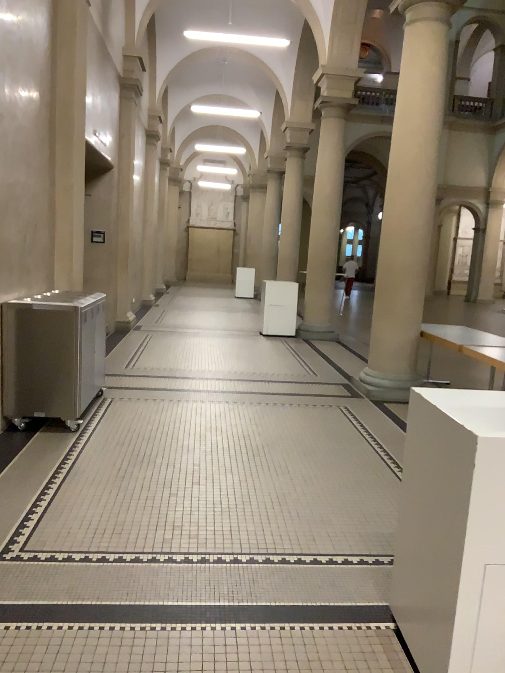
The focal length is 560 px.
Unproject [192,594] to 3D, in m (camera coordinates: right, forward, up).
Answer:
(-0.27, 2.44, -1.12)

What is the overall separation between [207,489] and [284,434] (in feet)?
4.16

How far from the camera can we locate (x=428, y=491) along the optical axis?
2.01 metres

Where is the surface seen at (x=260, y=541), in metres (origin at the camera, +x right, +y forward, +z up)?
(0.04, 2.93, -1.08)

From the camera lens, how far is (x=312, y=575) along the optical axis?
2.63 metres

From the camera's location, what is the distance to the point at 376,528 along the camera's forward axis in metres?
3.16

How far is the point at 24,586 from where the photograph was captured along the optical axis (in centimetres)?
244

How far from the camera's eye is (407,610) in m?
2.16

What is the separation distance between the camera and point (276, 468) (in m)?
3.94

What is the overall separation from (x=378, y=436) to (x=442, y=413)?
2.87 metres

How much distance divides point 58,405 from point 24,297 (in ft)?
3.20

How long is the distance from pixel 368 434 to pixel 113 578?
279 centimetres

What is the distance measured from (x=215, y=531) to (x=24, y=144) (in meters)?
3.36

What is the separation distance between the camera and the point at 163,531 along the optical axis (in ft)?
9.75

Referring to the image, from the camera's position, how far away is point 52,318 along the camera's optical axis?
4270 millimetres

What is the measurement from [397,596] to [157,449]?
2.27 meters

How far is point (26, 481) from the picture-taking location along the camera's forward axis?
3490 millimetres

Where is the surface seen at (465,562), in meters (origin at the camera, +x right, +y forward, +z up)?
(0.66, 1.75, -0.71)
